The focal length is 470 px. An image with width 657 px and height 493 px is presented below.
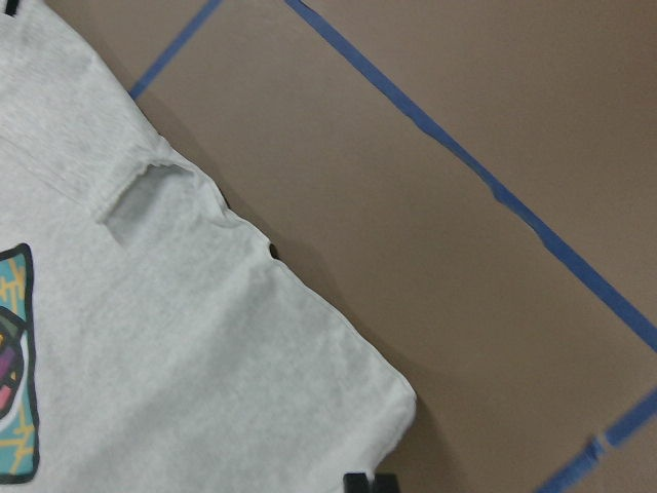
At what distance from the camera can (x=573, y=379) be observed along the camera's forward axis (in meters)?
0.274

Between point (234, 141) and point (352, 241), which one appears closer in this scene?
point (352, 241)

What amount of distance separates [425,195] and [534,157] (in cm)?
6.9

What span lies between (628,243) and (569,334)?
0.062m

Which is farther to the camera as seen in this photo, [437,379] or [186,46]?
[186,46]

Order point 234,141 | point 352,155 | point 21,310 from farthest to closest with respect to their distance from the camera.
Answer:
point 21,310 → point 234,141 → point 352,155

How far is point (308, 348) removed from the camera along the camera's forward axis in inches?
12.21

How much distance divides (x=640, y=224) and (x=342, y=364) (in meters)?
0.194

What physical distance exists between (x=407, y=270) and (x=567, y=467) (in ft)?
0.474

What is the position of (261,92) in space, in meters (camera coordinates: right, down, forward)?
(-0.050, -0.110, 0.345)

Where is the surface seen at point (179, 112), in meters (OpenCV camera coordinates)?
(-0.115, -0.101, 0.361)

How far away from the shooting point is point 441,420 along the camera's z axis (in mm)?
291

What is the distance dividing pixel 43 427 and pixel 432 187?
1.111ft

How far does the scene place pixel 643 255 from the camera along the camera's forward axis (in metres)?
0.271

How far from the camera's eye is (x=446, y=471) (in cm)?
28.7

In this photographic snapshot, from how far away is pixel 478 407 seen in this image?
28.6 centimetres

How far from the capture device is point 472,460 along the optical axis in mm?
284

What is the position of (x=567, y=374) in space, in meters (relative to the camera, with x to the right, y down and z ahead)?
(0.138, 0.075, 0.275)

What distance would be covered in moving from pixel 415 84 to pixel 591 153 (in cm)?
11.7

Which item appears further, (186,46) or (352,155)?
(186,46)

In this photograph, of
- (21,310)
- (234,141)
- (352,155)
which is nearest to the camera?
(352,155)

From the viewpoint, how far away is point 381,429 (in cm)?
28.5

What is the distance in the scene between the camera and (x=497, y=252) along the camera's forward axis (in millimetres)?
292
